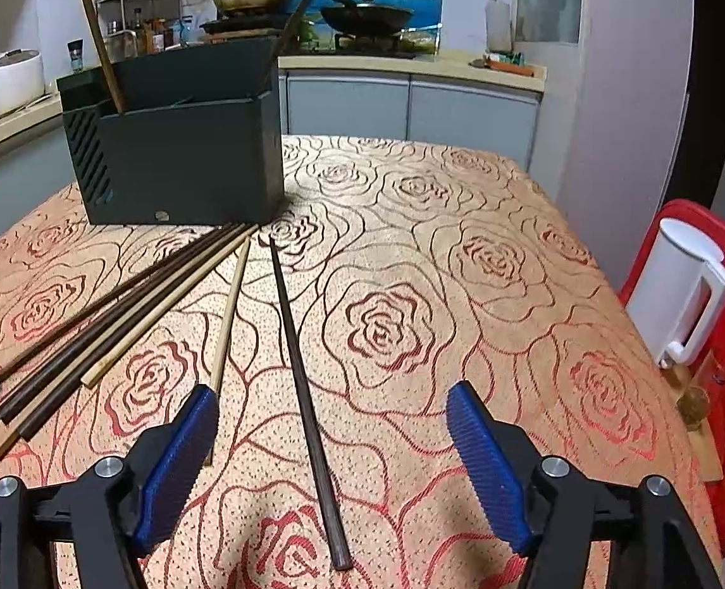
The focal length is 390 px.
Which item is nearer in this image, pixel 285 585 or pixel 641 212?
pixel 285 585

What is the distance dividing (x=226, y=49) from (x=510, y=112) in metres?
0.95

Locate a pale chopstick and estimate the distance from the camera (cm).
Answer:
[227,320], 22.5 cm

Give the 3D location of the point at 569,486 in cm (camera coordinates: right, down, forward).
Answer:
(4.5, 4.1, 6.7)

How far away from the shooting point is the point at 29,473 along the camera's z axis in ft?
0.42

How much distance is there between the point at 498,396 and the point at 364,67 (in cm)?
105.0

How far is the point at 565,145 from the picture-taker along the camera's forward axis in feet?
2.59

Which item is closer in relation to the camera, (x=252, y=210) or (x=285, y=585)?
(x=285, y=585)

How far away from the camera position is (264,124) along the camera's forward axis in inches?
11.30

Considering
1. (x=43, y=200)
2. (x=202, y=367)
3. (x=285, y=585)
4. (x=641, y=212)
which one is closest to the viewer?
(x=285, y=585)

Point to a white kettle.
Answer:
[684, 295]

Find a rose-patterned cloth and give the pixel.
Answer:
(463,257)

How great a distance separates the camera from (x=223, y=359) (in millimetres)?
203

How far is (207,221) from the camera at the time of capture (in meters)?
0.33

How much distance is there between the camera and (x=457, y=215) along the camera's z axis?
14.46 inches

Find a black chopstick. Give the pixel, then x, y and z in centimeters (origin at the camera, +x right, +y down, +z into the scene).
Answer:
(302, 377), at (-3.1, 4.3, 19.6)

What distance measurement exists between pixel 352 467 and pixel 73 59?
4.900ft

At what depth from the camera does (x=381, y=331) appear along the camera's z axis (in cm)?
23.4

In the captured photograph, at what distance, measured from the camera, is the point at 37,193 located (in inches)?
25.67

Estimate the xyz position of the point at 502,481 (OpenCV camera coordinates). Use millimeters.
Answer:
(32, 41, 76)

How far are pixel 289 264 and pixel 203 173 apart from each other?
114 mm
